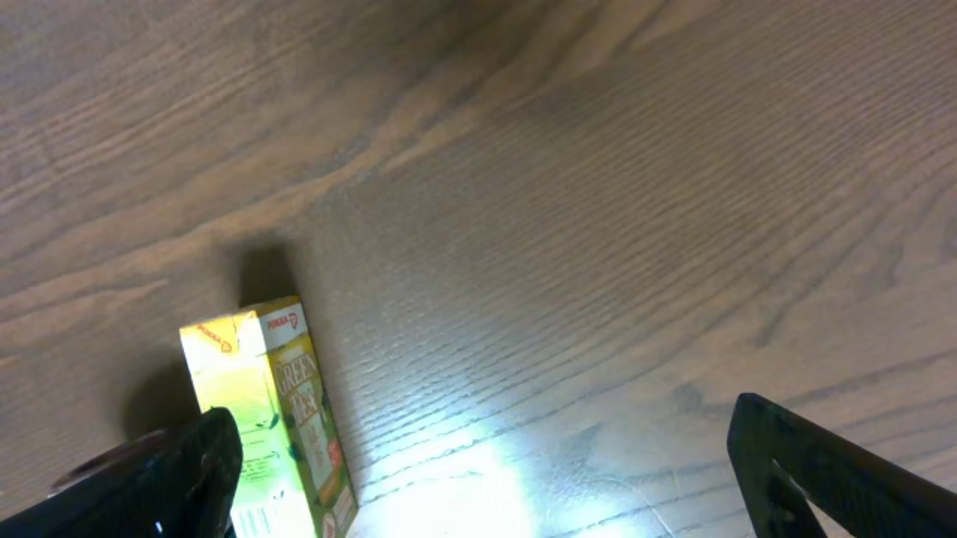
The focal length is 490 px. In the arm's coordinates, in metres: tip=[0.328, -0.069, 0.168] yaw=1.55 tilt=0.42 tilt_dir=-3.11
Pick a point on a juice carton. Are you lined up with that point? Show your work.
Juice carton: at (250, 356)
Going straight down, the gripper lands at: (483, 326)
Offset right in the image ≈ -0.106 m
Offset up in the image ≈ -0.007 m
Image right, in the arm's axes = (cos(yaw), sin(yaw)) = (cos(1.55), sin(1.55)) = (0.021, 1.000)
Image up, in the arm's axes = (-sin(yaw), cos(yaw)) = (-1.000, 0.021)
Move = offset right × image right + offset up × image up = -0.106 × (0.021, 1.000) + (-0.007) × (-1.000, 0.021) = (0.005, -0.106) m
Target = tip + move = (0.328, -0.069) + (0.005, -0.106) = (0.333, -0.175) m
Distance to move = √(0.005² + (-0.106)²) = 0.106 m
Lined up (within 0.02 m)? 0.106 ≥ 0.02, so no
